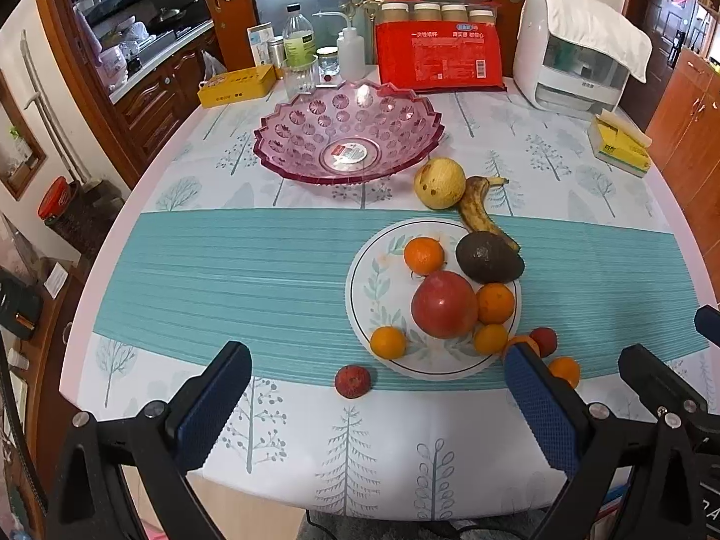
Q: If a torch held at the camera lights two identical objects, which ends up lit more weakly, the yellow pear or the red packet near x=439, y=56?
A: The red packet
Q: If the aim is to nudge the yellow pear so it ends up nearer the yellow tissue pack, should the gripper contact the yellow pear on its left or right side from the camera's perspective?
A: Left
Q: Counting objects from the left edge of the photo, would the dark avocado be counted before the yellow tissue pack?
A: Yes
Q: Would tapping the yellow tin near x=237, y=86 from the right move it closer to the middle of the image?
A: No
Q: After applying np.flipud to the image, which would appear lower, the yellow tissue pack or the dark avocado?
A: The yellow tissue pack
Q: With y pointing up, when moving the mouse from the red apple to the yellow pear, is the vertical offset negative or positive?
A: Positive
